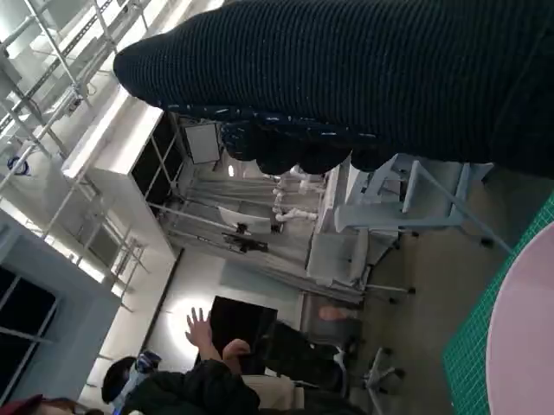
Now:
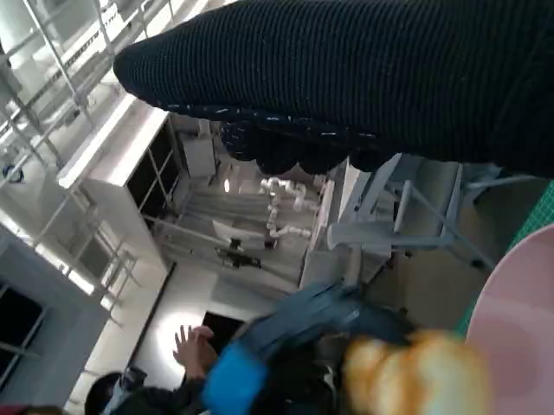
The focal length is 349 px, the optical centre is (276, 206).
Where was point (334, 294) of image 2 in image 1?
moved
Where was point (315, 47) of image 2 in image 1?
moved
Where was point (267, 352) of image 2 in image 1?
moved
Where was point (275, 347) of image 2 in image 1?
moved
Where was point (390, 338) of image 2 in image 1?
moved
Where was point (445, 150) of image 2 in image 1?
on the gripper
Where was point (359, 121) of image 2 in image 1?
on the gripper
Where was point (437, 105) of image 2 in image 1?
on the gripper
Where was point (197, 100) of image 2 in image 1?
on the gripper
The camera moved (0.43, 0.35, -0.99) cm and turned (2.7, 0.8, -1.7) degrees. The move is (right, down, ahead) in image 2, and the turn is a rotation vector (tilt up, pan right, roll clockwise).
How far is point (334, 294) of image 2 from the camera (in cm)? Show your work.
Same point in image 1: it moved, so can't triangulate
Estimated depth ≈ 18.4 cm
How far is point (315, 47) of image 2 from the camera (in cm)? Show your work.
Same point in image 1: it moved, so can't triangulate
Estimated depth ≈ 8.5 cm
